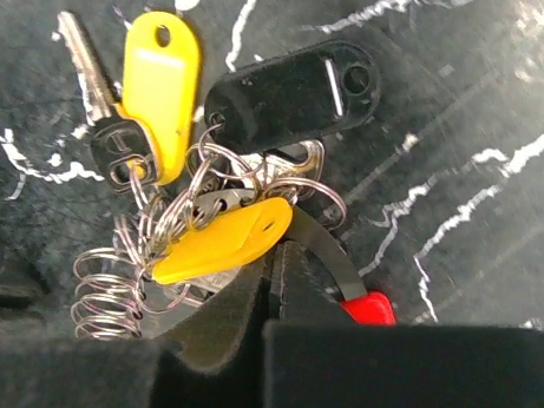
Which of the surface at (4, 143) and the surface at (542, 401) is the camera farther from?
surface at (4, 143)
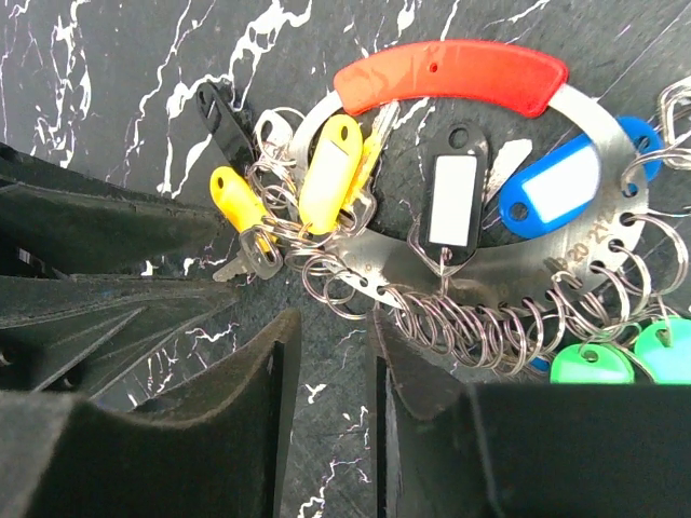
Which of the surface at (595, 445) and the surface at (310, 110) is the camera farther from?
surface at (310, 110)
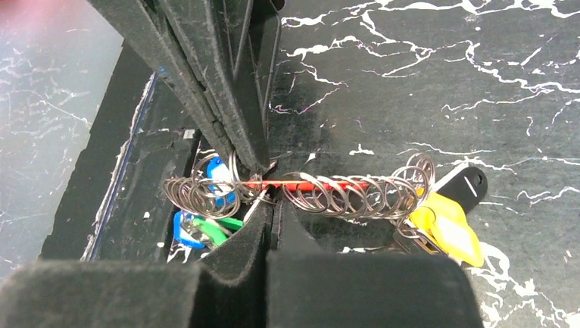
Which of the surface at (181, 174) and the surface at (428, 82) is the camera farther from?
surface at (181, 174)
